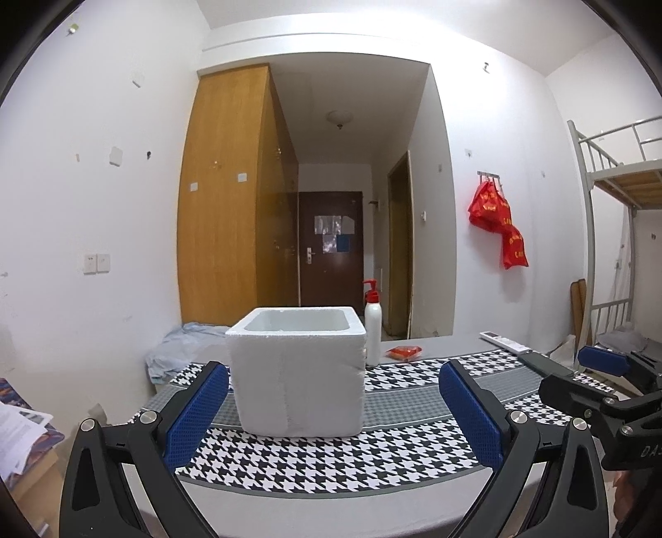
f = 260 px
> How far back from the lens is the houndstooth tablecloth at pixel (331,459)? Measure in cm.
28 cm
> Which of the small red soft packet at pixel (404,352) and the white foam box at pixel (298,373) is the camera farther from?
The small red soft packet
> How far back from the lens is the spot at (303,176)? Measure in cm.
394 cm
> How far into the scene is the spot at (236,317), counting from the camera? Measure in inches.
63 in
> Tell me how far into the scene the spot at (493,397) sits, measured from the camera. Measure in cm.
8 cm
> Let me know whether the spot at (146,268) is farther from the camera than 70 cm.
Yes
